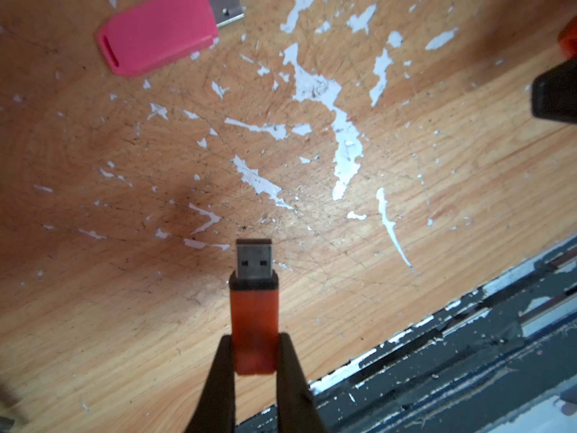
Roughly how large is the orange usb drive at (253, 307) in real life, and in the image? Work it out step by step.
Actual span ≈ 4.8 cm
Opposite edges: (252, 239), (255, 374)
Span in pixels = √((255 - 252)² + (374 - 239)²) = 135 px
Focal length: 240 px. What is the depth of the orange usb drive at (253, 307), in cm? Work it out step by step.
Distance = focal length · actual span / span in pixels = 240 · 4.8 / 135 = 8.5 cm
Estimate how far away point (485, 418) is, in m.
0.184
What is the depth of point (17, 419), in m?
0.134
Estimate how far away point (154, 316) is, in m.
0.129
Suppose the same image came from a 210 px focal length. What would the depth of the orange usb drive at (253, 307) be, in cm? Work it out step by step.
Distance = focal length · actual span / span in pixels = 210 · 4.8 / 135 = 7.5 cm
